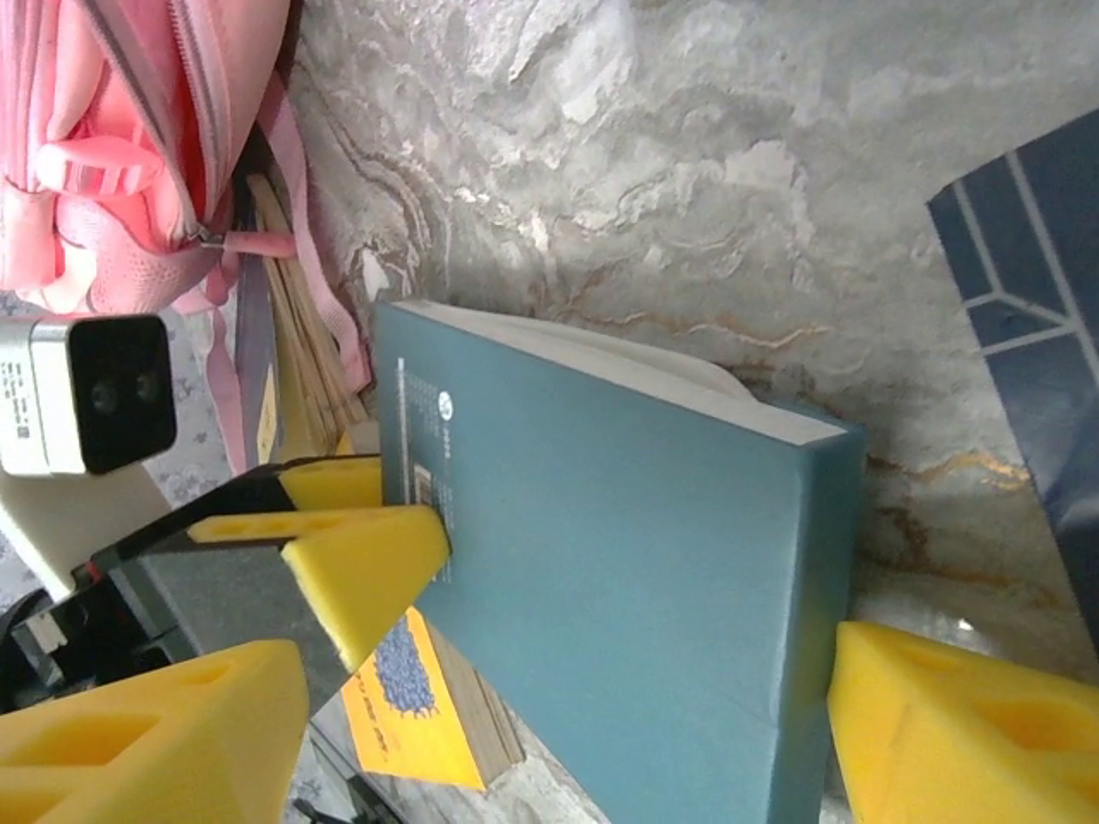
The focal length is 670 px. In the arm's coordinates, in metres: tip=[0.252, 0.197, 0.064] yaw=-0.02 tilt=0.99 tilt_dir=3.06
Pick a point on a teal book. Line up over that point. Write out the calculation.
Teal book: at (643, 582)
Spot straight below the gripper: (668, 612)
Offset right in the image: about -0.006 m
Offset up in the image: about 0.001 m
Image right, in the arm's axes = (cos(yaw), sin(yaw)) = (cos(-0.02), sin(-0.02)) = (1.000, -0.020)
Image up, in the arm's axes = (-sin(yaw), cos(yaw)) = (0.020, 1.000)
Move = offset right * image right + offset up * image up = -0.006 * (1.000, -0.020) + 0.001 * (0.020, 1.000) = (-0.006, 0.001) m
Goal = tip + move = (0.252, 0.197) + (-0.006, 0.001) = (0.246, 0.198) m
Distance to move = sqrt((-0.006)^2 + 0.001^2) = 0.006 m
Lined up before moving (within 0.02 m)? 0.006 < 0.02, so yes
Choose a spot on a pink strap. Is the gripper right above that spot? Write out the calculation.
Pink strap: at (277, 115)
Spot straight below the gripper: (668, 612)
Offset right in the image: about -0.241 m
Offset up in the image: about 0.078 m
Image right, in the arm's axes = (cos(yaw), sin(yaw)) = (cos(-0.02), sin(-0.02)) = (1.000, -0.020)
Image up, in the arm's axes = (-sin(yaw), cos(yaw)) = (0.020, 1.000)
Move = offset right * image right + offset up * image up = -0.241 * (1.000, -0.020) + 0.078 * (0.020, 1.000) = (-0.239, 0.083) m
Goal = tip + move = (0.252, 0.197) + (-0.239, 0.083) = (0.013, 0.280) m
Distance to move = sqrt((-0.239)^2 + 0.083^2) = 0.253 m
Lined up (within 0.02 m)? 0.253 >= 0.02, so no
